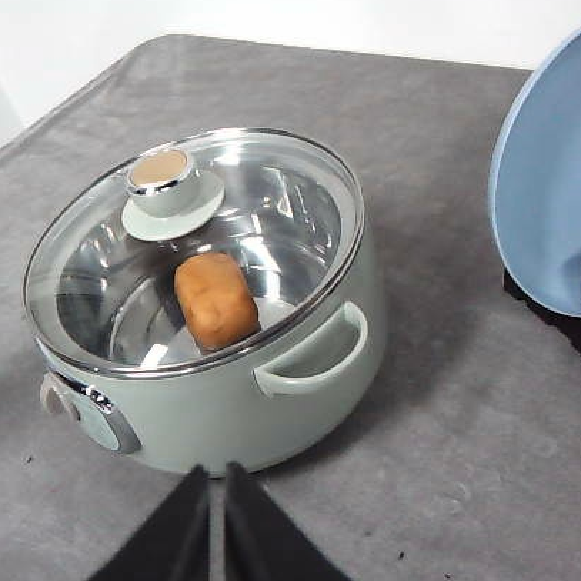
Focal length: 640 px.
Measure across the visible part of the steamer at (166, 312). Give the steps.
Physical span ≈ 22.1 cm
Endpoints: (33, 337), (370, 275)
Span in pixels = √((370 - 33)² + (337 - 275)²) = 343 px
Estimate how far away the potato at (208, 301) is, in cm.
45.4
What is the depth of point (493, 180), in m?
0.393
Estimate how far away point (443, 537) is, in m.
0.394
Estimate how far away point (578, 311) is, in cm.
43.7
